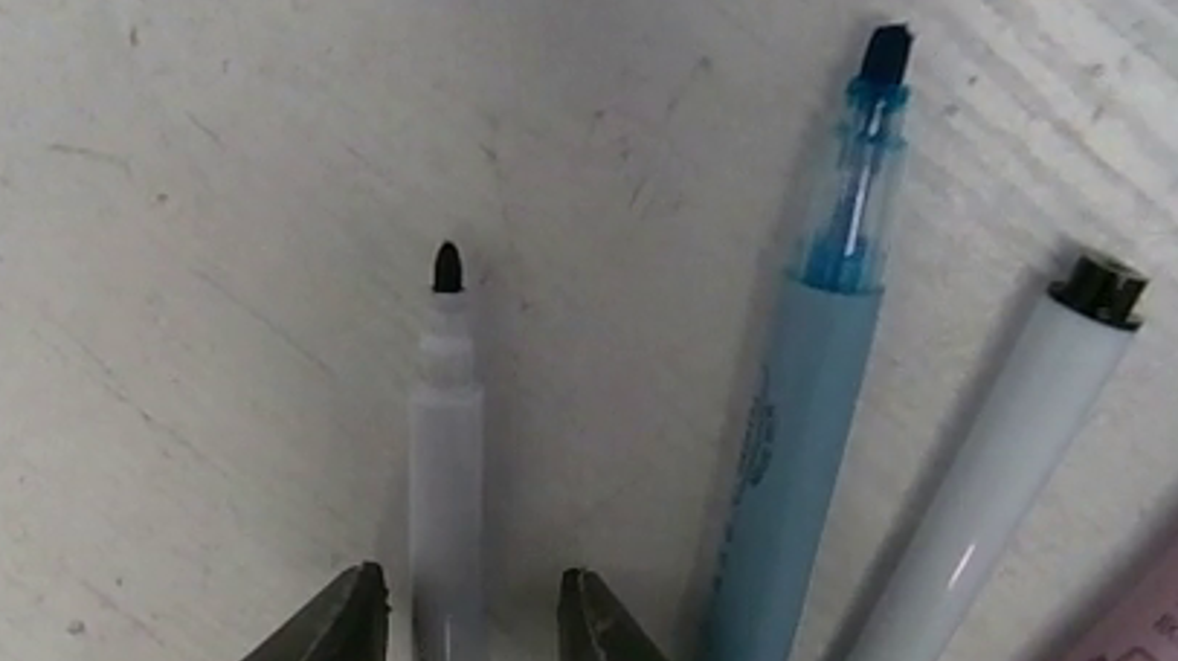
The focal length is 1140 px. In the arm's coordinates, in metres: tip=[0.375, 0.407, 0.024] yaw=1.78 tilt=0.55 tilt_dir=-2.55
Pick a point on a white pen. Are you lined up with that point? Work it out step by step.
White pen: at (448, 395)
Where the gripper would land: (469, 598)
Gap right in the image ≈ -0.002 m
Gap up in the image ≈ 0.028 m
Image right, in the arm's axes = (cos(yaw), sin(yaw)) = (cos(1.78), sin(1.78)) = (-0.208, 0.978)
Image up, in the arm's axes = (-sin(yaw), cos(yaw)) = (-0.978, -0.208)
Move = gap right × image right + gap up × image up = -0.002 × (-0.208, 0.978) + 0.028 × (-0.978, -0.208) = (-0.027, -0.008) m
New position = tip + move = (0.375, 0.407) + (-0.027, -0.008) = (0.348, 0.399) m
Length of the move = √((-0.027)² + (-0.008)²) = 0.028 m
Lined up (within 0.02 m)? 0.028 ≥ 0.02, so no
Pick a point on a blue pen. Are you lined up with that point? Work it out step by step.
Blue pen: at (796, 433)
Where the gripper would land: (469, 598)
Gap right in the image ≈ 0.040 m
Gap up in the image ≈ 0.028 m
Image right, in the arm's axes = (cos(yaw), sin(yaw)) = (cos(1.78), sin(1.78)) = (-0.208, 0.978)
Image up, in the arm's axes = (-sin(yaw), cos(yaw)) = (-0.978, -0.208)
Move = gap right × image right + gap up × image up = 0.040 × (-0.208, 0.978) + 0.028 × (-0.978, -0.208) = (-0.036, 0.033) m
New position = tip + move = (0.375, 0.407) + (-0.036, 0.033) = (0.339, 0.440) m
Length of the move = √((-0.036)² + 0.033²) = 0.049 m
Lined up (within 0.02 m)? 0.049 ≥ 0.02, so no
